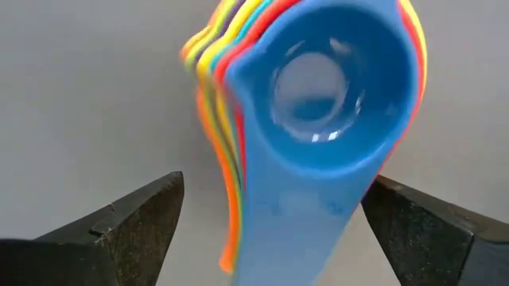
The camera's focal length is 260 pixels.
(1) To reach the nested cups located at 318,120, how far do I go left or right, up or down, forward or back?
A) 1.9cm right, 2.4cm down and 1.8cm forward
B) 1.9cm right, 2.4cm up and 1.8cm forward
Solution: B) 1.9cm right, 2.4cm up and 1.8cm forward
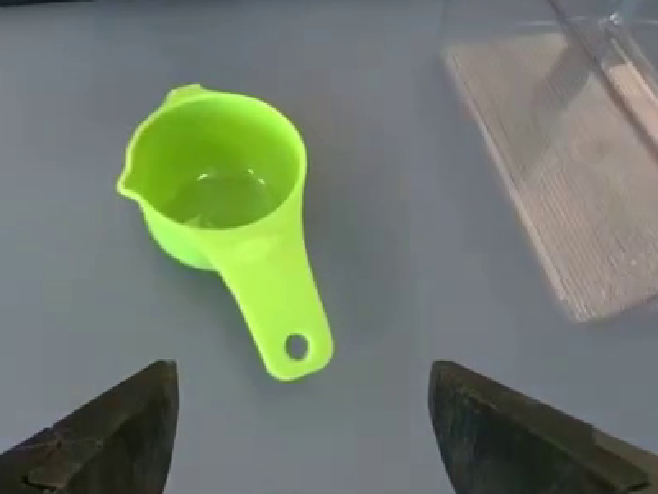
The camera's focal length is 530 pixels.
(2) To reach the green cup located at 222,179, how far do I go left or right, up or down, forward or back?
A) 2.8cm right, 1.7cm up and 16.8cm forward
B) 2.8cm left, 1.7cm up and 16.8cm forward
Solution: B) 2.8cm left, 1.7cm up and 16.8cm forward
